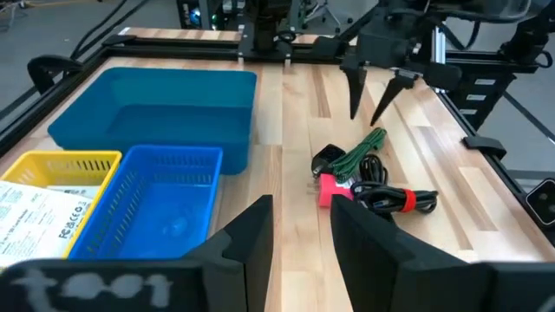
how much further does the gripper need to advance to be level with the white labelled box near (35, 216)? about 13.6 centimeters
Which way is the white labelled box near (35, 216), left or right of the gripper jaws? left
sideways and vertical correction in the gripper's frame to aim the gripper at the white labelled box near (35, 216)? left 24.6 centimeters; down 8.8 centimeters
